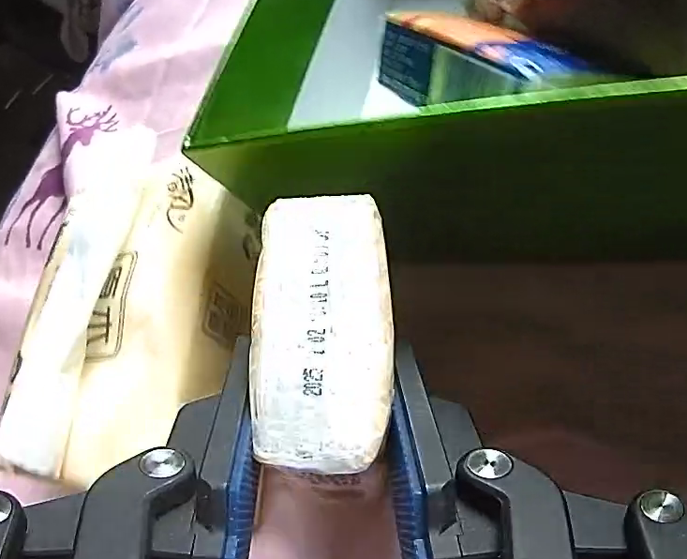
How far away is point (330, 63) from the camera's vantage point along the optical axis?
0.692ft

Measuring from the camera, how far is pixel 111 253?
17.1 cm

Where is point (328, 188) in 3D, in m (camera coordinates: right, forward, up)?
(-0.004, 0.154, 0.024)

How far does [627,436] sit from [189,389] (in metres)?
0.114

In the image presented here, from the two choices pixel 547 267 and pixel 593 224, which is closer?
pixel 593 224

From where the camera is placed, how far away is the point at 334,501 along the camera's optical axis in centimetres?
16.0

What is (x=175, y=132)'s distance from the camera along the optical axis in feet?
0.976

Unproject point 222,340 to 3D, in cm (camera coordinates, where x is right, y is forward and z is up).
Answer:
(-3.5, 16.8, -1.9)

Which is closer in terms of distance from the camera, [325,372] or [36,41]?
[325,372]

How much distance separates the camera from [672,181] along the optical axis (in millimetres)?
108

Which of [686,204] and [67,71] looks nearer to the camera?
[686,204]

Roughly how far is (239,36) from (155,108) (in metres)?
0.171

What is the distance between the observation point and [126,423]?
14.7cm

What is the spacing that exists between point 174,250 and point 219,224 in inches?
0.65

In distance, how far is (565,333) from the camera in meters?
0.149

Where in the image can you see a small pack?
(322,332)

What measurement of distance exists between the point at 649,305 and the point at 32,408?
178 mm

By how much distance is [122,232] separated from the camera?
6.96 inches
